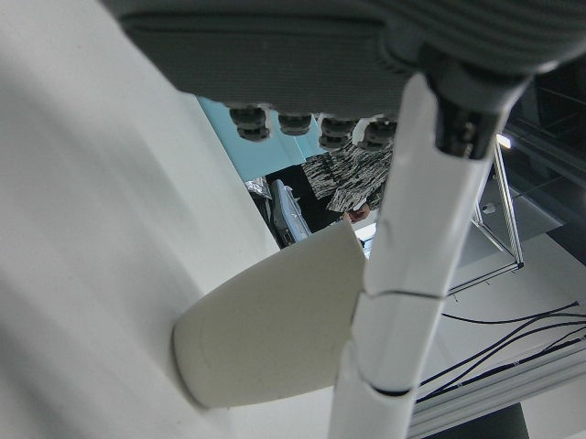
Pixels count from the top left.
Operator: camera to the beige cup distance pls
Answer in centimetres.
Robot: 18.8 cm
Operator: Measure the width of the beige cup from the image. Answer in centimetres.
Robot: 6.4 cm
